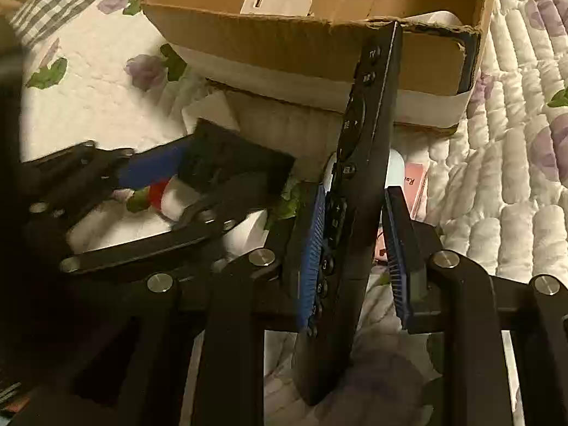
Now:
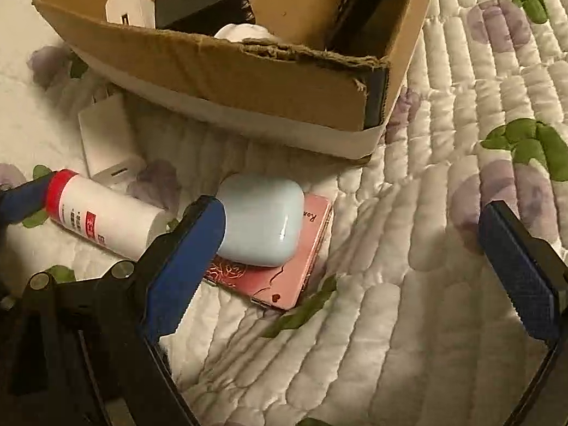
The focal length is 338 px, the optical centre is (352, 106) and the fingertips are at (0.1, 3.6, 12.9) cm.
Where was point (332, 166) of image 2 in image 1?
[423, 139]
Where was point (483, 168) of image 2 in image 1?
[551, 122]
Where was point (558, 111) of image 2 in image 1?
out of view
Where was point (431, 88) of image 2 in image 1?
[501, 71]
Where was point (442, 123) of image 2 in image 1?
[514, 97]
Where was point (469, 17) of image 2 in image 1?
[526, 8]
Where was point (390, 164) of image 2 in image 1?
[473, 134]
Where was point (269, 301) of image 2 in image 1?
[378, 256]
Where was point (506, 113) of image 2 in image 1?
[564, 80]
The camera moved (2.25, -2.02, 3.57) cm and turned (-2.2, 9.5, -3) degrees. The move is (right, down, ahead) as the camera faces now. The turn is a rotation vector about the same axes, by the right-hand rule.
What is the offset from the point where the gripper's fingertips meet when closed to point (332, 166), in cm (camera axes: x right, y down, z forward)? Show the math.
In image 1: (423, 139)
Lens distortion: small
With the camera's turn undone = (423, 139) rotated by (2.2, -9.5, 3) degrees = (364, 128)
Disparity in y = 128 - 166 = -38 px
Pixels from centre = 128 - 106 = 22 px
Depth = (focal length · move down - pixels from centre · move ahead) / disparity = (338 · (-2.02) - 22 · 3.57) / (-38) = (-682.76 - 78.54) / (-38) = -761.3 / (-38) = 20.0 cm
Right of the camera = (x - centre x) · depth / focal length = (332 - 352) · 20.0 / 338 = -1.2 cm
Down from the camera = (y - centre y) · depth / focal length = (166 - 106) · 20.0 / 338 = 3.6 cm
Offset = (right, down, depth) - fingertips = (-1.2, 3.6, 20.0) - (0.1, 3.6, 12.9) = (-1.3, 0.0, 7.1) cm
Between the fingers? no
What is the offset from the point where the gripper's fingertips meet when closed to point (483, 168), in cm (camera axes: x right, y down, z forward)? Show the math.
In image 1: (551, 122)
Lens distortion: large, but it mostly cancels out here
With the camera's turn undone = (551, 122) rotated by (2.2, -9.5, 3) degrees = (481, 116)
Disparity in y = 116 - 168 = -52 px
Pixels from centre = 116 - 106 = 10 px
Depth = (focal length · move down - pixels from centre · move ahead) / disparity = (338 · (-2.02) - 10 · 3.57) / (-52) = (-682.76 - 35.7) / (-52) = -718.46 / (-52) = 13.8 cm
Right of the camera ≈ 5.7 cm
Down from the camera ≈ 2.7 cm
Offset = (right, down, depth) - fingertips = (5.7, 2.7, 13.8) - (0.1, 3.6, 12.9) = (5.6, -0.9, 0.9) cm
Between the fingers? no
